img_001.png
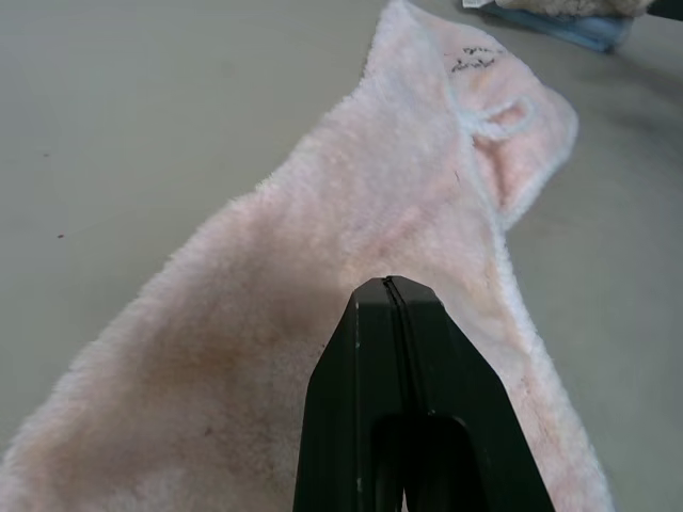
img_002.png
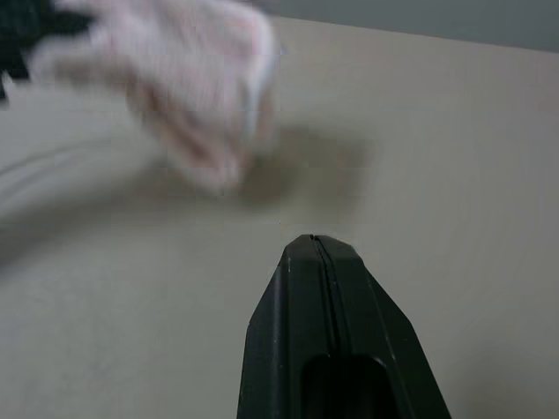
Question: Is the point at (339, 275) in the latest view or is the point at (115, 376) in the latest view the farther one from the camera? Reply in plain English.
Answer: The point at (115, 376) in the latest view is farther.

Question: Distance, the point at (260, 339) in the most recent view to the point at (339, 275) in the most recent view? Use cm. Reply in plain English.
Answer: About 2.0 centimeters, straight-line.

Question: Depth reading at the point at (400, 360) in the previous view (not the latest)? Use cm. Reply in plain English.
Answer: Around 6.7 centimeters.

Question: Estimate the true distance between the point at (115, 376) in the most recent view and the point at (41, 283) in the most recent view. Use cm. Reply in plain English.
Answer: Estimated: 9.0 centimeters.

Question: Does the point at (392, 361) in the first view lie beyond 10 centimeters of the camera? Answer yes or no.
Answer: no

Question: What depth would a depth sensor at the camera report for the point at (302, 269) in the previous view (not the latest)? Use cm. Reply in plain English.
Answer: About 11.4 centimeters.

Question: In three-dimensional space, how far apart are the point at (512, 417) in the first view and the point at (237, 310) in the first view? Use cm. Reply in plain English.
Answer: About 6.5 centimeters, straight-line.

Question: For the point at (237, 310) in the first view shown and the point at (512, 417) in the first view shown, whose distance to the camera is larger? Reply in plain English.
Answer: The point at (237, 310) in the first view shown sits farther back.

